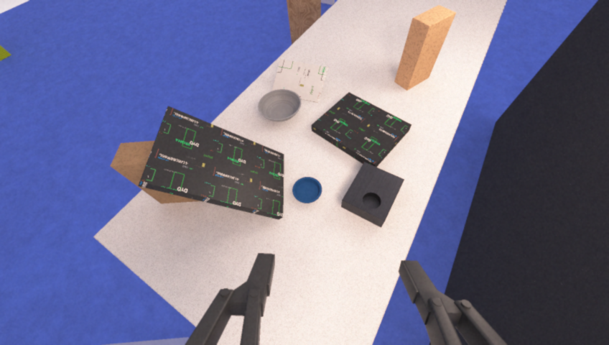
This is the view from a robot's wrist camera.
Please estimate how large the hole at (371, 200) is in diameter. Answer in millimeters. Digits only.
32
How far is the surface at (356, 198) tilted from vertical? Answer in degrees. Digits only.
90
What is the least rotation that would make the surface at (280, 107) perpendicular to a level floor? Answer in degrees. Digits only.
88
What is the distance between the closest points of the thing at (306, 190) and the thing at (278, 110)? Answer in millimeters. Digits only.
151
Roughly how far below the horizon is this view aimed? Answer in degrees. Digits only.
58
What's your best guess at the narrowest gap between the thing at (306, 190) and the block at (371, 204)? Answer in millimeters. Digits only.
43
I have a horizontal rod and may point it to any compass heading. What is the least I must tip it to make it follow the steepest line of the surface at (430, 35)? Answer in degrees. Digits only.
89
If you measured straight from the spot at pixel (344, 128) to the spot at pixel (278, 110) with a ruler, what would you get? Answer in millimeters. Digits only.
177
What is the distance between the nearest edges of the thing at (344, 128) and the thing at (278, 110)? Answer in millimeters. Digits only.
47
